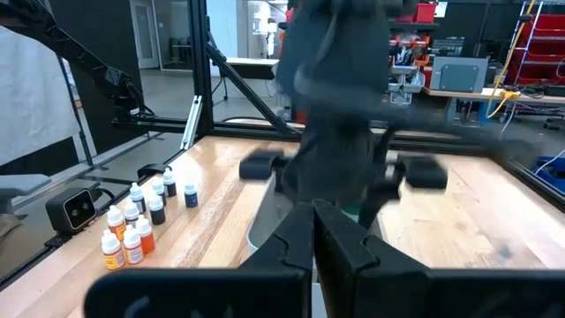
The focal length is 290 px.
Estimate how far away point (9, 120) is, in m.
1.77
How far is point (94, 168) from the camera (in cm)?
242.3
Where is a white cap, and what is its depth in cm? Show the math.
Position in the image: (132, 239)
Edges: (131, 224), (131, 247)
Size in pixels = 247 - 224 = 23 px
Physical size ≈ 2.6 cm
Distance from the camera = focal length · physical size / size in pixels = 290 · 2.6 / 23 = 32.8 cm
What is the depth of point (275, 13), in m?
4.49
